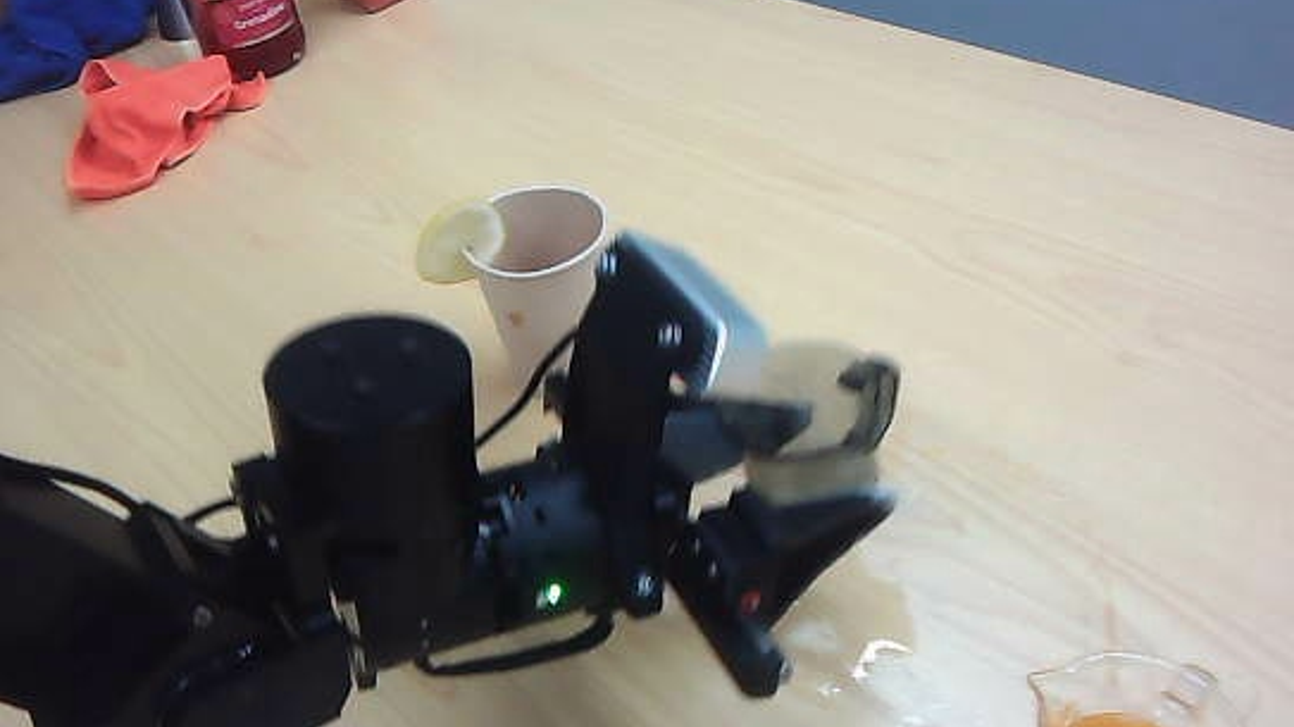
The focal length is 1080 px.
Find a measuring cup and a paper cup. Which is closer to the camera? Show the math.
Measuring cup: pixel (1168, 711), depth ~ 36.1 cm
Paper cup: pixel (539, 280), depth ~ 51.0 cm
Depths: 36.1 < 51.0
Answer: measuring cup
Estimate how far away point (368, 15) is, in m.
0.979
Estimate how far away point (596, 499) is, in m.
0.368
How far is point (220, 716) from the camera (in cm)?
32.1
